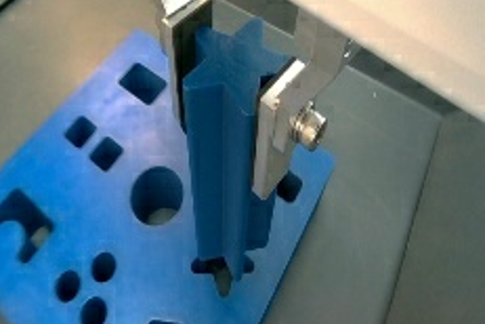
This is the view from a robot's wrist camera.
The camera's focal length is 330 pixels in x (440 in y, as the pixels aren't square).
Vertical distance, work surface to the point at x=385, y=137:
0.0 cm
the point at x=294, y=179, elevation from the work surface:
4.6 cm
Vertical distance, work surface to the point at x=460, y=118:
2.4 cm
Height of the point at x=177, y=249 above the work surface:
5.2 cm
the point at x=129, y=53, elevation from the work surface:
5.1 cm
